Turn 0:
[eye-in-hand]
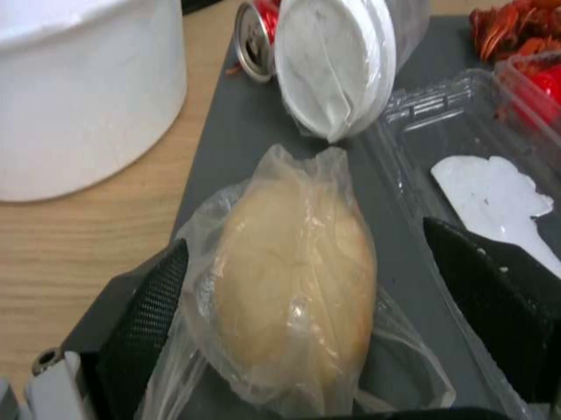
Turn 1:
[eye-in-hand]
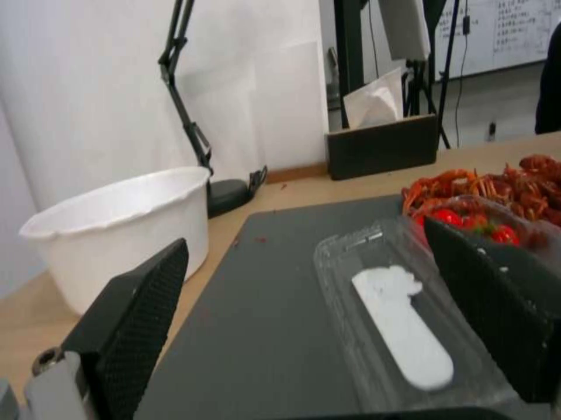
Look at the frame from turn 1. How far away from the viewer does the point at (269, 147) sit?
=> The depth at the point at (269, 147) is 0.730 m.
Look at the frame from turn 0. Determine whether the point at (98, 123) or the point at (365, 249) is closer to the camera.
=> Between the point at (365, 249) and the point at (98, 123), the nearer to the camera turns out to be the point at (365, 249).
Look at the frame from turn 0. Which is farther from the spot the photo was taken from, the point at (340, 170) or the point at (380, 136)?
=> Looking at the point at (340, 170) and the point at (380, 136), the one further back is the point at (380, 136).
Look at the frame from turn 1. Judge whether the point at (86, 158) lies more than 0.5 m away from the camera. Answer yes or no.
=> Yes.
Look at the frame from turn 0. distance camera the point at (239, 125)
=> The photo places the point at (239, 125) at a depth of 0.254 m.
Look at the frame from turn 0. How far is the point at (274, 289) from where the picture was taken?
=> From the lens, the point at (274, 289) is about 0.112 m away.
